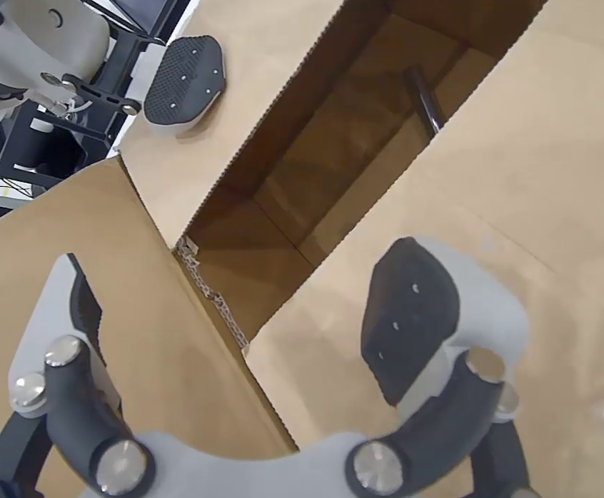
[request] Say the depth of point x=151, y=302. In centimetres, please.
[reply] Approx. 18.4 centimetres
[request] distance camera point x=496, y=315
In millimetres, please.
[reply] Approx. 83 millimetres
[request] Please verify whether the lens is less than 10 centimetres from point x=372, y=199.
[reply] No
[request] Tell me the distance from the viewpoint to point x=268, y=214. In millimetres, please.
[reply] Approx. 348 millimetres
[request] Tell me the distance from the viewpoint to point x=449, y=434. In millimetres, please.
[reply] Approx. 68 millimetres
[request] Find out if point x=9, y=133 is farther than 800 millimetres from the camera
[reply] No
